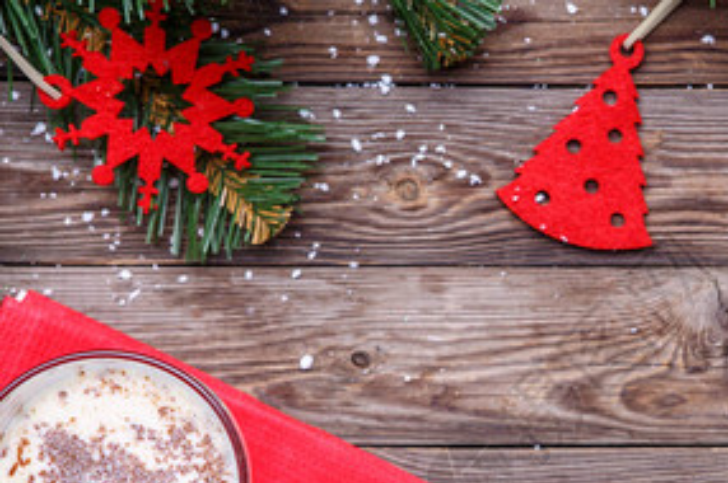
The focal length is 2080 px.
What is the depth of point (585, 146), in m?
0.74
